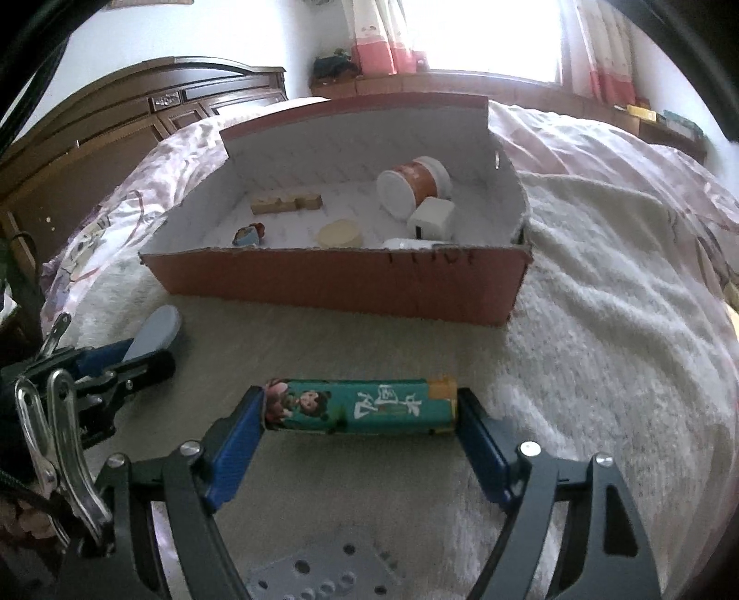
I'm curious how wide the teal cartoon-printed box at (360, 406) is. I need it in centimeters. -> 2.1 centimeters.
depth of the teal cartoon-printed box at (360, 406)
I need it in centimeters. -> 10.5 centimeters.
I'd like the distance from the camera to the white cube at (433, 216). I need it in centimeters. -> 16.6 centimeters.
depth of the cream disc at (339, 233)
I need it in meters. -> 0.191 meters.
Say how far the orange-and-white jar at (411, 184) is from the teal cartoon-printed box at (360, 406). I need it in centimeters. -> 14.6 centimeters.
